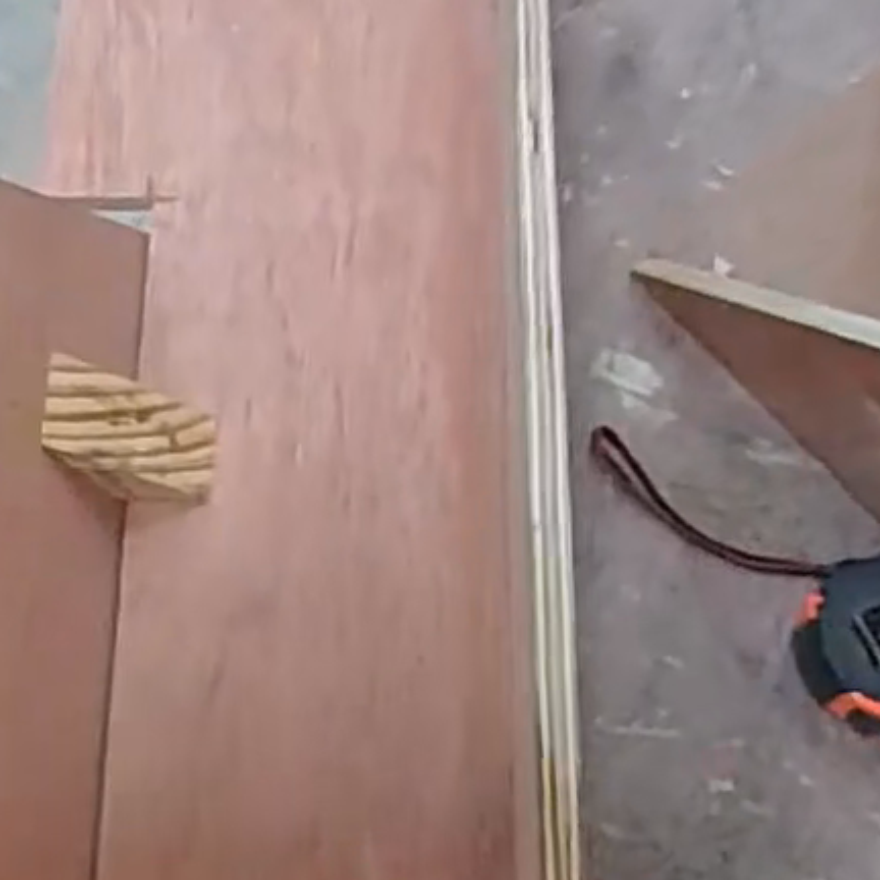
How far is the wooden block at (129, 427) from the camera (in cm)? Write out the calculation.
Edges: (43, 407), (214, 473)
Actual span ≈ 7.2 cm
Span in pixels = √((214 − 43)² + (473 − 407)²) = 183 px
Focal length ≈ 1300 px
Distance from the camera = focal length × actual span / span in pixels = 1300 × 7.2 / 183 = 51.1 cm
